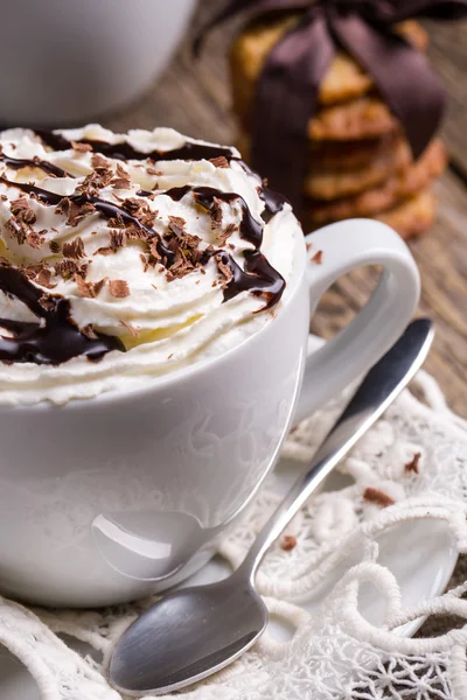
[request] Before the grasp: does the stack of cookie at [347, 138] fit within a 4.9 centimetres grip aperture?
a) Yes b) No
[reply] b) No
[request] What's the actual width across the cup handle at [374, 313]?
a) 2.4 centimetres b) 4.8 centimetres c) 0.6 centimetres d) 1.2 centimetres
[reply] a) 2.4 centimetres
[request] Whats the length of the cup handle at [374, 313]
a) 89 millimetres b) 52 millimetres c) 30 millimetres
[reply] b) 52 millimetres
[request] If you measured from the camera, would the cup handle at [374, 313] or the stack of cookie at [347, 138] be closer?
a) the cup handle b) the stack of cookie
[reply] a) the cup handle
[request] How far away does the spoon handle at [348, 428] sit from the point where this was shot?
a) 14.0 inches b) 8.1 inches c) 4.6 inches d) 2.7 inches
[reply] a) 14.0 inches
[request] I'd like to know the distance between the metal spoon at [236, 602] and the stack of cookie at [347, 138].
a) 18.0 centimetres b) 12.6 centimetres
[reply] a) 18.0 centimetres
